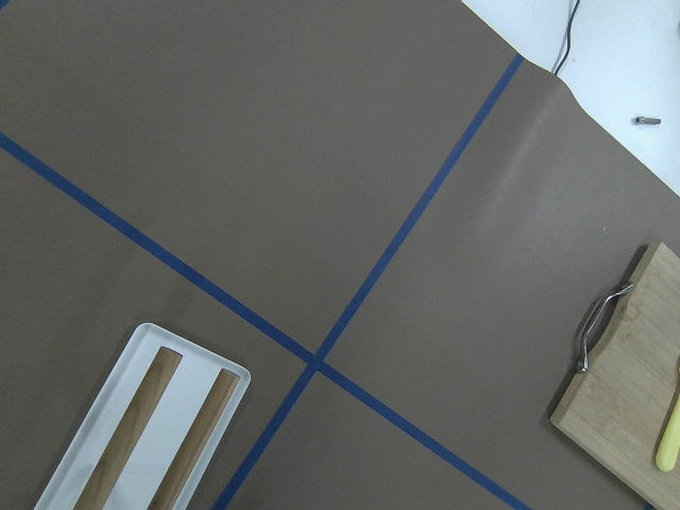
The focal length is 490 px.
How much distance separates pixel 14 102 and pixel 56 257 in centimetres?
13.4

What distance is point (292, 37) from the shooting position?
1.561ft

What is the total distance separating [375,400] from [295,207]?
196mm

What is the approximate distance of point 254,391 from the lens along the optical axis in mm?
438

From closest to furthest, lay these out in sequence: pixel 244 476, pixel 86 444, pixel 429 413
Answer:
pixel 86 444
pixel 244 476
pixel 429 413

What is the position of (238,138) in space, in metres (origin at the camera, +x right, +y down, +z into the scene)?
(-0.094, -0.109, 0.454)

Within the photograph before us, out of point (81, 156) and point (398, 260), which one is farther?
point (398, 260)

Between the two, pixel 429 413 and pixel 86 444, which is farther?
pixel 429 413

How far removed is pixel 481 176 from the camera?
0.52 meters

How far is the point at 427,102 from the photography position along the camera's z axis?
1.665ft

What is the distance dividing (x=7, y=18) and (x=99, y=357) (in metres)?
0.29

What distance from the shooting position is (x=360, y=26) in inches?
19.51

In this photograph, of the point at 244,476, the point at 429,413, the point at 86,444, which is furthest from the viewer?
the point at 429,413

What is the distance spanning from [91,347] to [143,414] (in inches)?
5.61

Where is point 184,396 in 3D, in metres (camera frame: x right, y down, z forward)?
(-0.133, 0.119, 0.422)

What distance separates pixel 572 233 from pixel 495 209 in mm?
95

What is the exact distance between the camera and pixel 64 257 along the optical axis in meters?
0.41

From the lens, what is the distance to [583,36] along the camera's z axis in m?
0.69

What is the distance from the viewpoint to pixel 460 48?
523 millimetres

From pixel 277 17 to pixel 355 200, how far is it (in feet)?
0.62

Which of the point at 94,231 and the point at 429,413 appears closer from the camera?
the point at 94,231

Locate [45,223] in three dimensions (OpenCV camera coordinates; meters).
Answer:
(-0.243, -0.028, 0.406)

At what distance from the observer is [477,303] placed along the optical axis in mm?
502
